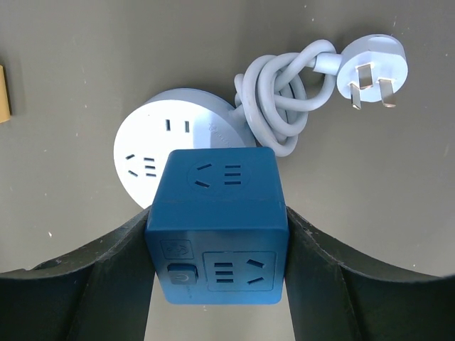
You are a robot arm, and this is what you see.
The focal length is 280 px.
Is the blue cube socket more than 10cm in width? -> no
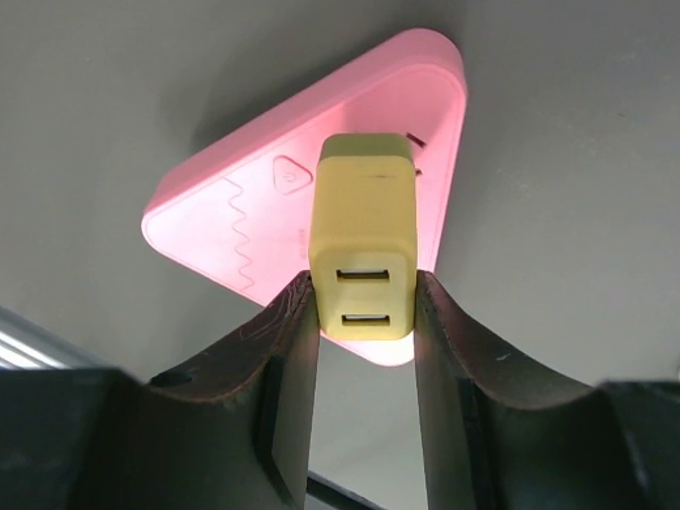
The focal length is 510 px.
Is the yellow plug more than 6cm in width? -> no
